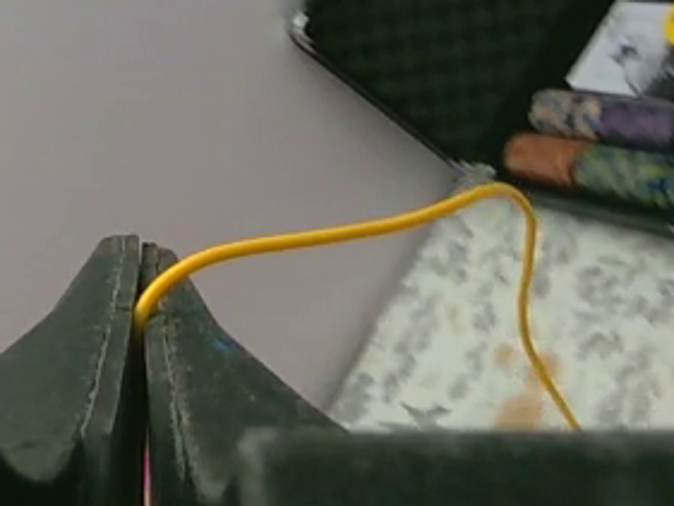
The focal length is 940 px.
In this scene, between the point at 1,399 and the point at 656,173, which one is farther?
the point at 656,173

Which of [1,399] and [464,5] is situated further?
[464,5]

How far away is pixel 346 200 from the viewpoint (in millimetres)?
840

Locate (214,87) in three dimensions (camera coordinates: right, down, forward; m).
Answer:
(-0.098, -0.133, 0.748)

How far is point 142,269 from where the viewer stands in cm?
12.7

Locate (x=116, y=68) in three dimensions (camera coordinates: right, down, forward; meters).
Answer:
(-0.167, -0.141, 0.696)

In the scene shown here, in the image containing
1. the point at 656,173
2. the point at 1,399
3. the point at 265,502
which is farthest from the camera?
the point at 656,173

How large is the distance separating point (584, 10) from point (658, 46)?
9.0cm

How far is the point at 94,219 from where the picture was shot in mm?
703

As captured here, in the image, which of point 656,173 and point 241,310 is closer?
point 656,173

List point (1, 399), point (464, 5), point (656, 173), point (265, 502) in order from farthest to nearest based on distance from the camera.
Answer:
1. point (464, 5)
2. point (656, 173)
3. point (1, 399)
4. point (265, 502)

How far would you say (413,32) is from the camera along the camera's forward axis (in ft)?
2.652

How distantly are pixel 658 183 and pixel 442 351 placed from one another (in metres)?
0.216

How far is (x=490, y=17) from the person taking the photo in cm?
83.6

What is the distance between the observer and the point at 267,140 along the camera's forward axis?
2.571 feet

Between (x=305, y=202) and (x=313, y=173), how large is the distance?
0.083ft

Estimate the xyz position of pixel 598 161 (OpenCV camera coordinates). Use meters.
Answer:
(0.190, -0.070, 0.744)

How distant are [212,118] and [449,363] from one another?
272 mm

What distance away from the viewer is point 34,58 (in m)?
0.656

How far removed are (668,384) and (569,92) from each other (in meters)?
0.261

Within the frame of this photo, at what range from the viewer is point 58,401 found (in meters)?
0.082

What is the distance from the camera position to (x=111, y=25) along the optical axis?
68.8 centimetres

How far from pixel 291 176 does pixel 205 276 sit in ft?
0.374
